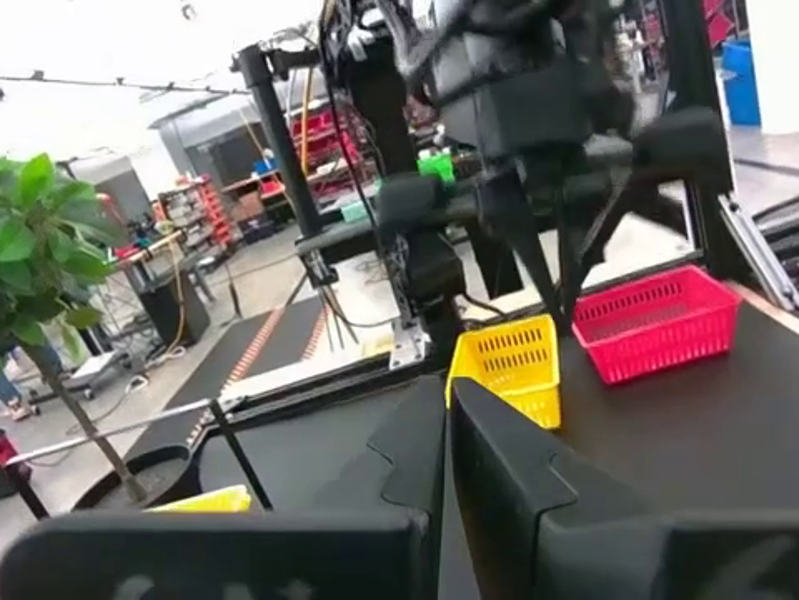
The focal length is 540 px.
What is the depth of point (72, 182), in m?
0.403
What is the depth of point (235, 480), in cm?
62.8
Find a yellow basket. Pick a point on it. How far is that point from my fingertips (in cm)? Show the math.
Where the fingertips would meet: pixel (447, 399), depth ≈ 11.0 cm
Yellow basket: pixel (505, 355), depth ≈ 63.3 cm
Forward = object depth - fingertip depth = 63.3 - 11.0 = 52.3 cm
Right of the fingertips ≈ 11.6 cm
Down from the fingertips ≈ 4.1 cm
Distance = sqrt(forward^2 + right^2 + down^2) = sqrt(52.3^2 + 11.6^2 + 4.1^2) = 53.7 cm
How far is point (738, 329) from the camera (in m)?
0.552
